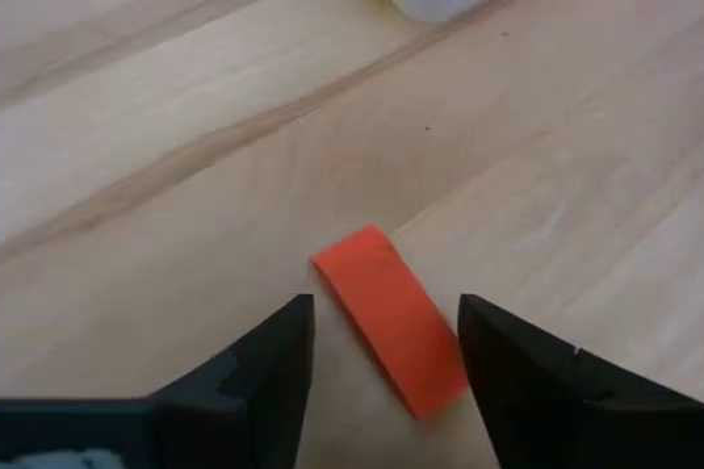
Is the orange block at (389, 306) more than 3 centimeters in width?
no
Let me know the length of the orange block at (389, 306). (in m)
0.048 meters
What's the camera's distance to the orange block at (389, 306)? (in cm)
10.7 centimeters
